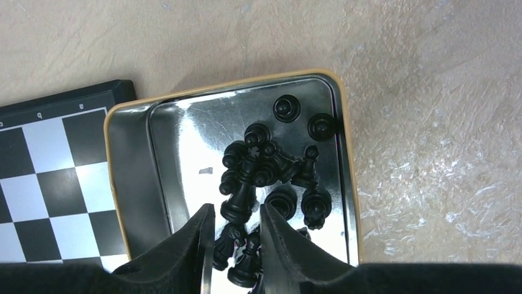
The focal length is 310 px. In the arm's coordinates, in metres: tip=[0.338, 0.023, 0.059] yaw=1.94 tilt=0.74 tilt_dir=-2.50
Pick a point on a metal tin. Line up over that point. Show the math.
Metal tin: at (172, 131)
Going straight down, the gripper lands at: (251, 193)
Gap right in the image ≈ -0.052 m
Gap up in the image ≈ 0.035 m
Image right, in the arm's axes = (cos(yaw), sin(yaw)) = (cos(1.94), sin(1.94)) = (-0.361, 0.933)
Image up, in the arm's axes = (-sin(yaw), cos(yaw)) = (-0.933, -0.361)
Move = gap right * image right + gap up * image up = -0.052 * (-0.361, 0.933) + 0.035 * (-0.933, -0.361) = (-0.014, -0.061) m
New position = tip + move = (0.338, 0.023) + (-0.014, -0.061) = (0.324, -0.038) m
Length of the move = sqrt((-0.014)^2 + (-0.061)^2) = 0.063 m
Lined up before the move (within 0.02 m)? 0.063 >= 0.02, so no
